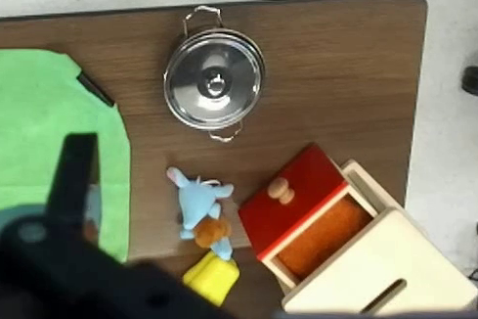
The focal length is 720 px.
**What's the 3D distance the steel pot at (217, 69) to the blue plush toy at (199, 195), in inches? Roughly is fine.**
Somewhere around 5in.

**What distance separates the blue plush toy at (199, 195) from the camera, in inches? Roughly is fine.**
About 28in from the camera.

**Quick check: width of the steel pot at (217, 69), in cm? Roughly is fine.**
Just about 9cm.

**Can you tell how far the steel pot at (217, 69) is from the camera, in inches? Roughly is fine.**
The depth is 26in.

